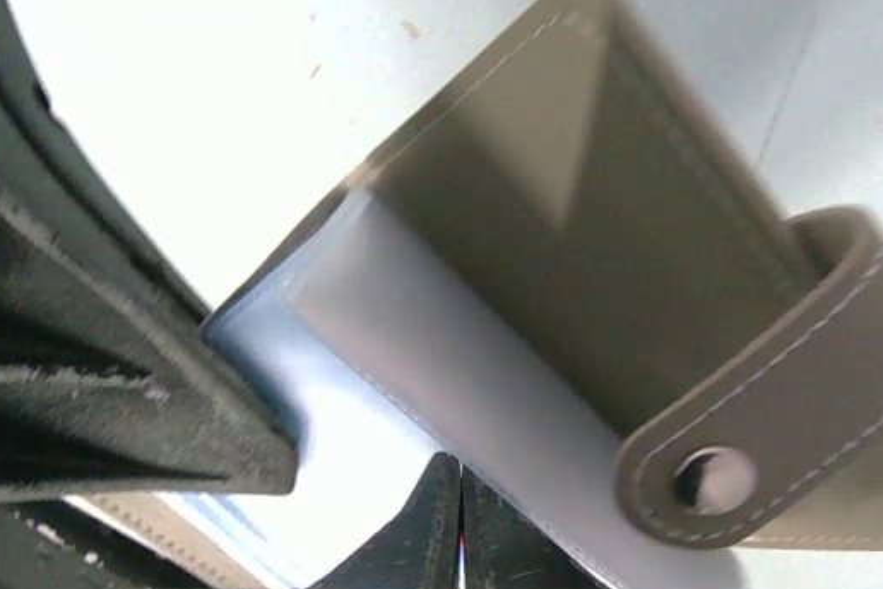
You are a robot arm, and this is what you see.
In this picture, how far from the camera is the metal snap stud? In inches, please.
3.6 in
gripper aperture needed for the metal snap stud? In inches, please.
0.4 in
